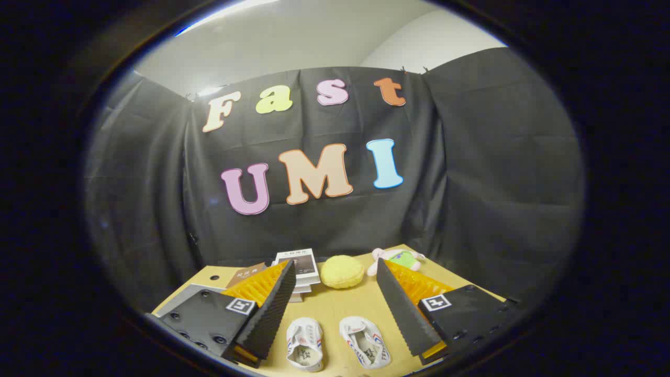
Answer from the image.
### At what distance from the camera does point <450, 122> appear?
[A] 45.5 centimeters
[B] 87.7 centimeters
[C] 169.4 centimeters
B

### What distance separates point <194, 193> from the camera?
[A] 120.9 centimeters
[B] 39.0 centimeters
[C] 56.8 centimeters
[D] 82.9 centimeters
D

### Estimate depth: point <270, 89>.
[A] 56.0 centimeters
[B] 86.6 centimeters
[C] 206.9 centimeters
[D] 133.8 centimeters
B

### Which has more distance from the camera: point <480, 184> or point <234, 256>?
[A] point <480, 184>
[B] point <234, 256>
B

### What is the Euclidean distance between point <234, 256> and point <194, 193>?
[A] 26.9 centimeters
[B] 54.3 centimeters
B

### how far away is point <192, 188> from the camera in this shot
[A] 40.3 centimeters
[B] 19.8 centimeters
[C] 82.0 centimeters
C

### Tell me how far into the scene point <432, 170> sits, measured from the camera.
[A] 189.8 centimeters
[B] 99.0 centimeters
B

